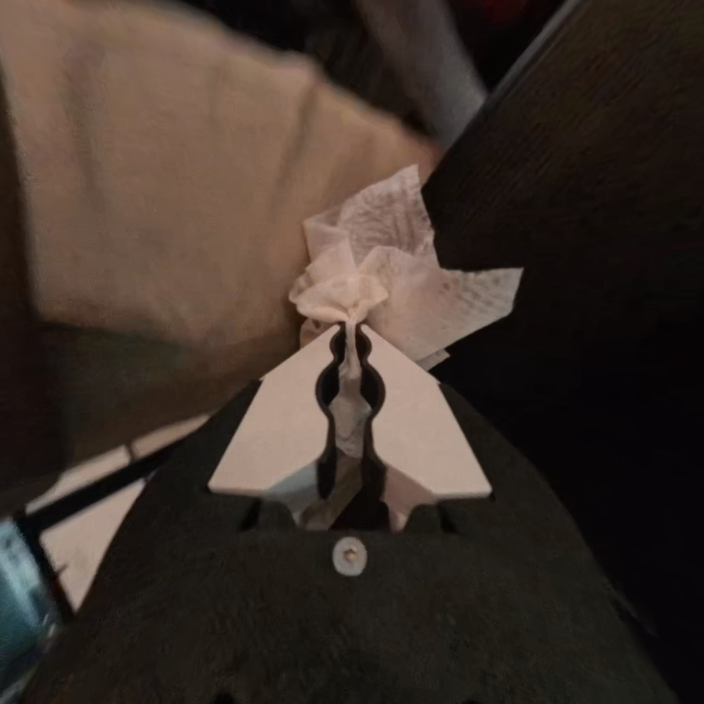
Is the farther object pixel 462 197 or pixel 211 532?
pixel 462 197

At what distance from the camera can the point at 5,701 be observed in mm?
203

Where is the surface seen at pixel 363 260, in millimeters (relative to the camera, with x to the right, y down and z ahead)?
(6, -46, 147)

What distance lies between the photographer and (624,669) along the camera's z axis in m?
0.04

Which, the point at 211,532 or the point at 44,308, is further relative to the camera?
the point at 44,308

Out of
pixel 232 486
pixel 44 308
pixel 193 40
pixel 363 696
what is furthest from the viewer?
pixel 193 40

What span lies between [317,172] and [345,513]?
26.1cm

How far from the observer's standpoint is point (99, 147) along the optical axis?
0.09m

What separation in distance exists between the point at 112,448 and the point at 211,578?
13.5 centimetres

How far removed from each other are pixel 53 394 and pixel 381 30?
1.500 ft

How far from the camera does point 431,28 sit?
1.179ft

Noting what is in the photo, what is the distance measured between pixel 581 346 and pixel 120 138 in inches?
7.60

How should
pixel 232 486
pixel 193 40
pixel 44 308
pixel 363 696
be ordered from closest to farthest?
pixel 363 696 < pixel 232 486 < pixel 44 308 < pixel 193 40

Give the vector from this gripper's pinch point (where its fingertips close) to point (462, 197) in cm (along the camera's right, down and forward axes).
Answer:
(4.4, -4.7, -3.5)

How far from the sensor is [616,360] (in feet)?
0.44

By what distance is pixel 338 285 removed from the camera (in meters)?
0.14

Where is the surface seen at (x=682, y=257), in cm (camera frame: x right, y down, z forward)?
(11.4, -3.3, 10.1)

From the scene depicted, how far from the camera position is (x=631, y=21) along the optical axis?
8.0 cm

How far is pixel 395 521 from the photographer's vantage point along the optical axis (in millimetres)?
220

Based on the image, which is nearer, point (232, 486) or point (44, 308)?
point (232, 486)

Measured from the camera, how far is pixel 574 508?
178 millimetres

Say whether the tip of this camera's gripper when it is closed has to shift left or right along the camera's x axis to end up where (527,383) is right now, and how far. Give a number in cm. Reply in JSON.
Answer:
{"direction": "right", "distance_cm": 8.9}

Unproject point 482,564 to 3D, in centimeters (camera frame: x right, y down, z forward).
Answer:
(2.2, 3.5, 4.9)

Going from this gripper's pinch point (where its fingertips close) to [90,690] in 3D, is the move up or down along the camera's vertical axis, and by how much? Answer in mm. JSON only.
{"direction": "down", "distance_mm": 57}

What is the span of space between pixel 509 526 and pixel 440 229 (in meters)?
0.11

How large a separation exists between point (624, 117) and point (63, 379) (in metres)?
0.20

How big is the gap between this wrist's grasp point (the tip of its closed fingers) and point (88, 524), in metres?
0.35
